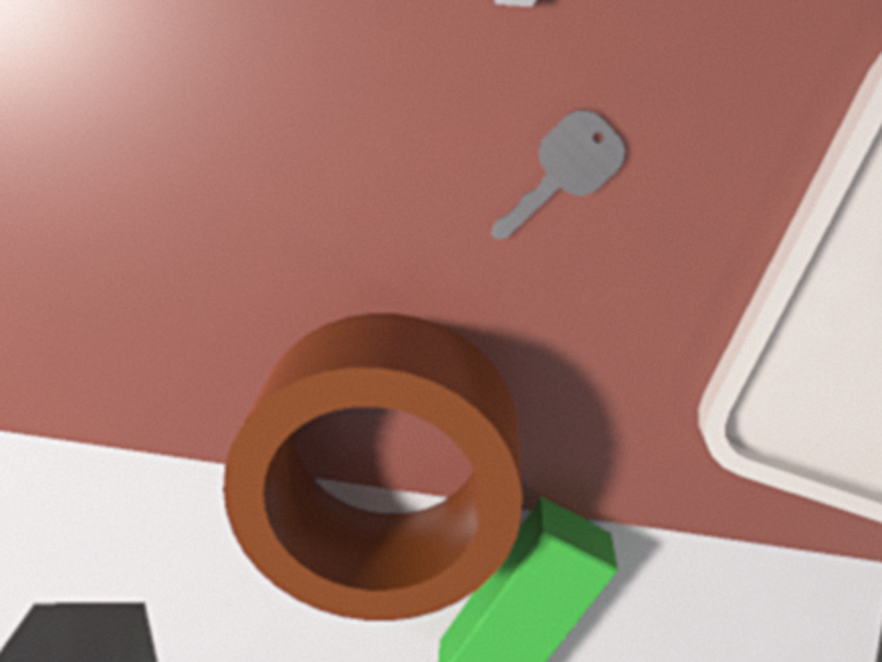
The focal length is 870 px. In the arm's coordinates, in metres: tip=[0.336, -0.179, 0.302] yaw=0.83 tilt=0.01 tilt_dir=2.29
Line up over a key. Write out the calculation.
Key: at (568, 164)
Spot straight below the gripper: (503, 186)
Gap right in the image ≈ 0.024 m
Gap up in the image ≈ 0.008 m
Image right, in the arm's axes = (cos(yaw), sin(yaw)) = (cos(0.83), sin(0.83)) = (0.675, 0.738)
Image up, in the arm's axes = (-sin(yaw), cos(yaw)) = (-0.738, 0.675)
Move = gap right × image right + gap up × image up = 0.024 × (0.675, 0.738) + 0.008 × (-0.738, 0.675) = (0.010, 0.023) m
Goal = tip + move = (0.336, -0.179) + (0.010, 0.023) = (0.346, -0.156) m
Length of the move = √(0.010² + 0.023²) = 0.025 m
Lined up before the move (within 0.02 m)? 0.025 ≥ 0.02, so no
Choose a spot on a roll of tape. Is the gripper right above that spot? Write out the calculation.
Roll of tape: at (352, 539)
Spot straight below the gripper: (503, 186)
Gap right in the image ≈ -0.061 m
Gap up in the image ≈ -0.135 m
Image right, in the arm's axes = (cos(yaw), sin(yaw)) = (cos(0.83), sin(0.83)) = (0.675, 0.738)
Image up, in the arm's axes = (-sin(yaw), cos(yaw)) = (-0.738, 0.675)
Move = gap right × image right + gap up × image up = -0.061 × (0.675, 0.738) + (-0.135) × (-0.738, 0.675) = (0.058, -0.136) m
Goal = tip + move = (0.336, -0.179) + (0.058, -0.136) = (0.394, -0.315) m
Length of the move = √(0.058² + (-0.136)²) = 0.148 m
Lined up (within 0.02 m)? 0.148 ≥ 0.02, so no
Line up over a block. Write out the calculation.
Block: at (525, 606)
Spot straight below the gripper: (503, 186)
Gap right in the image ≈ 0.006 m
Gap up in the image ≈ -0.164 m
Image right, in the arm's axes = (cos(yaw), sin(yaw)) = (cos(0.83), sin(0.83)) = (0.675, 0.738)
Image up, in the arm's axes = (-sin(yaw), cos(yaw)) = (-0.738, 0.675)
Move = gap right × image right + gap up × image up = 0.006 × (0.675, 0.738) + (-0.164) × (-0.738, 0.675) = (0.125, -0.106) m
Goal = tip + move = (0.336, -0.179) + (0.125, -0.106) = (0.461, -0.285) m
Length of the move = √(0.125² + (-0.106)²) = 0.164 m
Lined up before the move (within 0.02 m)? 0.164 ≥ 0.02, so no
